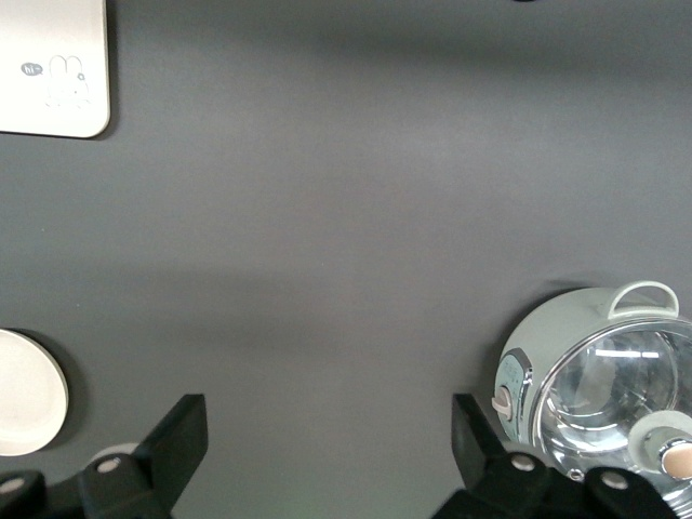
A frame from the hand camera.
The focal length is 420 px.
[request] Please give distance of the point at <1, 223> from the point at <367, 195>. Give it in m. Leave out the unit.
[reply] 0.504
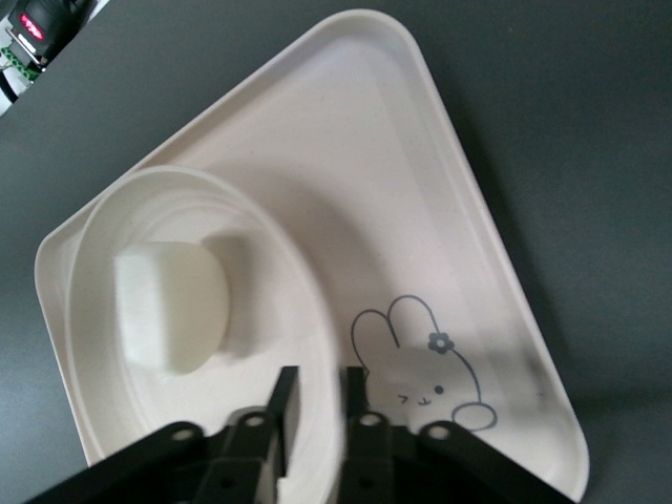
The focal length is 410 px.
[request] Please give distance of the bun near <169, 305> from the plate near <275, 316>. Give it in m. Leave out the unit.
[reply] 0.050
